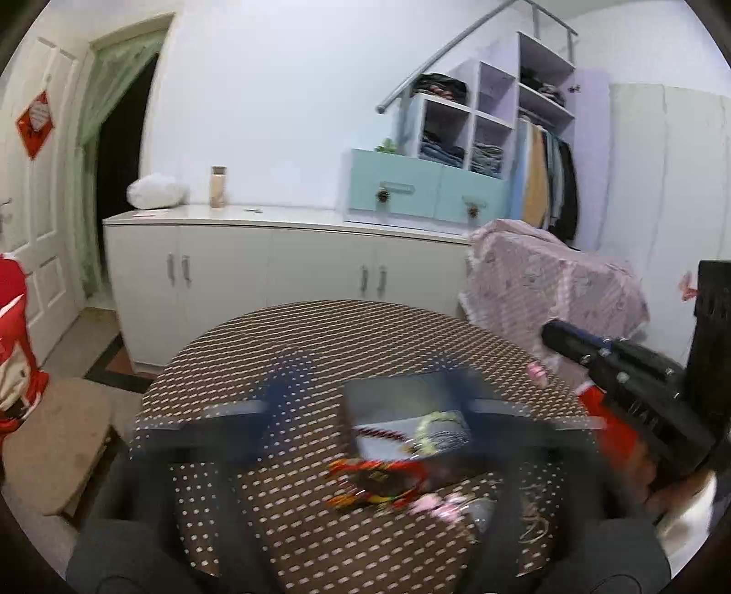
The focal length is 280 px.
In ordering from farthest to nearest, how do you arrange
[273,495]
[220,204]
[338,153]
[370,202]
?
[338,153], [220,204], [370,202], [273,495]

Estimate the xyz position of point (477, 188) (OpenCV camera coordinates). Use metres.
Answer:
(0.482, -0.410, 1.122)

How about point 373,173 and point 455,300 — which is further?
point 455,300

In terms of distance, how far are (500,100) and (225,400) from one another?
1614mm

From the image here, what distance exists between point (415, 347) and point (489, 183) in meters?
1.001

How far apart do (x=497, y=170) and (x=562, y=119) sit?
0.683 meters

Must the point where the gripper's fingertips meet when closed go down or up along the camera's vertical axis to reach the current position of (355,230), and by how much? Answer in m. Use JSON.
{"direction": "up", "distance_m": 0.222}

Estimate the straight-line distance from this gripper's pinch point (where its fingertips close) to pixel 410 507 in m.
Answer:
0.155

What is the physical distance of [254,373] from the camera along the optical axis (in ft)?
1.014

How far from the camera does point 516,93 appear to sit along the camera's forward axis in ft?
3.290

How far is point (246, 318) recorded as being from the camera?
425mm

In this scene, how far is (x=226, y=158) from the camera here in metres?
1.188

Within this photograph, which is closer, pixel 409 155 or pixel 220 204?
pixel 409 155

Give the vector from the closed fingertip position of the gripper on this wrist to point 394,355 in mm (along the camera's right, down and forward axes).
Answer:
(38, 69, 261)

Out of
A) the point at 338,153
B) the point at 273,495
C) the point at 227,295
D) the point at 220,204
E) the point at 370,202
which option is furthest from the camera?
the point at 338,153

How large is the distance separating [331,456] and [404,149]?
113.3cm

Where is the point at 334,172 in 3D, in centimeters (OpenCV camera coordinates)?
(-16.4, -54.8, 132.1)

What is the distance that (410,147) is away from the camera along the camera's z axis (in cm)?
105.4

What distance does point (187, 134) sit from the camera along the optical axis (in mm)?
1091

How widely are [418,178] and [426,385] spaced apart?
0.969m

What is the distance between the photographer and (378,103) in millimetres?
1229

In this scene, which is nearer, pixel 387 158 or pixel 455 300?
pixel 387 158

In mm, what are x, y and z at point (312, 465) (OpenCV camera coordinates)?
(-48, 160, 207)

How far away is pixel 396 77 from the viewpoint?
3.905 feet

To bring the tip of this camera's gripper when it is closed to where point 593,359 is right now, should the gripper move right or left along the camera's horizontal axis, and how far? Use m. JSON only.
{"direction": "right", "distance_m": 0.130}

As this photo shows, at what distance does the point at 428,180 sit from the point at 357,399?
1031mm

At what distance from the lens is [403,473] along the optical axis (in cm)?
16.1
